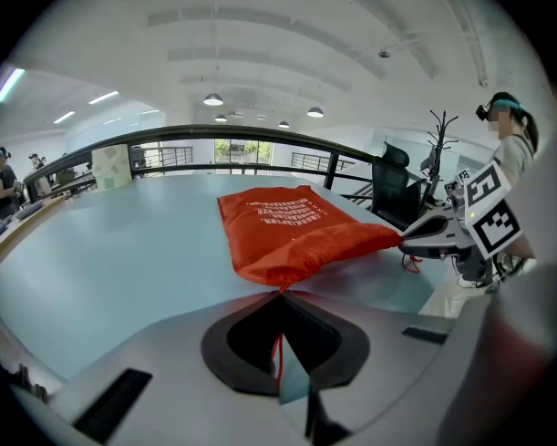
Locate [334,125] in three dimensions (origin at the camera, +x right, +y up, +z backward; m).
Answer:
(2.028, 3.545, -4.182)

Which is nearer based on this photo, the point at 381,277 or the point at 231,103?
the point at 381,277

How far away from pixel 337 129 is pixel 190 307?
5734mm

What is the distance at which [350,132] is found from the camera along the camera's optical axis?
149.75 inches

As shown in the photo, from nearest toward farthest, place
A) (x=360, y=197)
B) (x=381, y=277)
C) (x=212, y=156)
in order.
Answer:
(x=381, y=277) → (x=360, y=197) → (x=212, y=156)

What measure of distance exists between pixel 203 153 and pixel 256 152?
7.851 ft

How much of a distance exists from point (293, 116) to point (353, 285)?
22.787 feet

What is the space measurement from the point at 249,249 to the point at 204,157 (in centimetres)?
682.3

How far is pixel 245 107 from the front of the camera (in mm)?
4501

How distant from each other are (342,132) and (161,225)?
553.4 cm

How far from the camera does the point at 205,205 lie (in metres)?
0.307

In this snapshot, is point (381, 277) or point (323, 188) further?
point (323, 188)

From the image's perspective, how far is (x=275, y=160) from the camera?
19.147 ft

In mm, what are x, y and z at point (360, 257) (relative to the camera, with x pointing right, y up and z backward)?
(134, -57, -202)

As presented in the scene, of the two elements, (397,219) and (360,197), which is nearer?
(397,219)

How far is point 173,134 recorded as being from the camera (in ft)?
1.773

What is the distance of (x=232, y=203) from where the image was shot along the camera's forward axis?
0.285m

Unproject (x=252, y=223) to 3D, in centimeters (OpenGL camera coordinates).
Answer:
(-4.2, 0.0, -22.3)

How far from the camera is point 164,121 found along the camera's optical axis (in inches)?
119.15

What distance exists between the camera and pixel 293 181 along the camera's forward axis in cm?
66.7

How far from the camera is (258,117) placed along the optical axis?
198.16 inches

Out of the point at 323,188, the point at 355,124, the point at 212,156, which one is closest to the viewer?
the point at 323,188

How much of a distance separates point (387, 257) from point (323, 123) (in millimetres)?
6061
